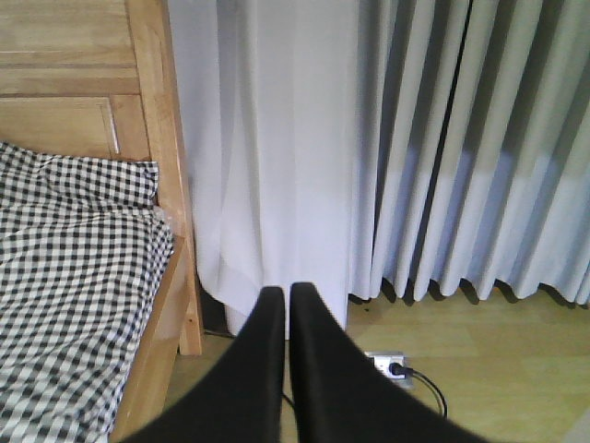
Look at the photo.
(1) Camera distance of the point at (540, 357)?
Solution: 132.9 cm
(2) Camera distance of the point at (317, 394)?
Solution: 7.0 cm
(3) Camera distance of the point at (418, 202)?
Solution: 128.8 cm
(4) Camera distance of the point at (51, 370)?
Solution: 62.4 cm
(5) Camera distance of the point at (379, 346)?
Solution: 134.0 cm
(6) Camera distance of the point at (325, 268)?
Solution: 115.1 cm
